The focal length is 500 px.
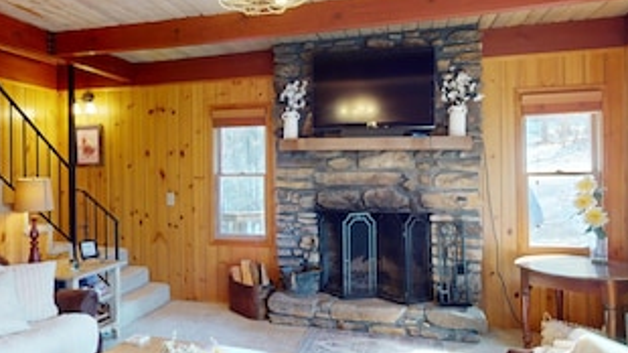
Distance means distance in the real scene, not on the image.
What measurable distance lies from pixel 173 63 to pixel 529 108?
353cm

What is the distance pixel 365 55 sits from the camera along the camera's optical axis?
4.68 metres

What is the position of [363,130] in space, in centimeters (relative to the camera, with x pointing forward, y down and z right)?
(466, -39, 42)

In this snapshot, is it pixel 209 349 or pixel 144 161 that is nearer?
pixel 209 349

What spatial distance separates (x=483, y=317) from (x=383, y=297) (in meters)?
0.86

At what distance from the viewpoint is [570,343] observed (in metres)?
2.13

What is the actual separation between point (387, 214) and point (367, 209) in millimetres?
189

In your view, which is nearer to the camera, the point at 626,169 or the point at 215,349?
the point at 215,349

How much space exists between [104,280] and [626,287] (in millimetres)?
4049

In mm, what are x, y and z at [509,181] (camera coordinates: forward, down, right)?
(4635, 72, 1702)

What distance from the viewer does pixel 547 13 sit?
4292mm

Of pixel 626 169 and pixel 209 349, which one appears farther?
pixel 626 169

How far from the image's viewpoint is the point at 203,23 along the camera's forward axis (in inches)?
157

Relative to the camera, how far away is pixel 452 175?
4638mm

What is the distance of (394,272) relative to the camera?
15.3ft

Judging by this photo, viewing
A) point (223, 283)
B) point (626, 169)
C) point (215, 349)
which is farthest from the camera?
point (223, 283)

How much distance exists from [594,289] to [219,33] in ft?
10.7

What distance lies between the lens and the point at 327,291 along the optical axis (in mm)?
4771

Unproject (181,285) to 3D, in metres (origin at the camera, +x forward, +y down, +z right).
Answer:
(5.32, 1.22, -1.49)

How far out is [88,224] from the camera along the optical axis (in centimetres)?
557

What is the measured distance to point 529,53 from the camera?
4.62 m

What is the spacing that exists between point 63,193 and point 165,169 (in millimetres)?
1274

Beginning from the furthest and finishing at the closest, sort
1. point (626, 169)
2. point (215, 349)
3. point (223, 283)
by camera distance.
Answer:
point (223, 283) → point (626, 169) → point (215, 349)
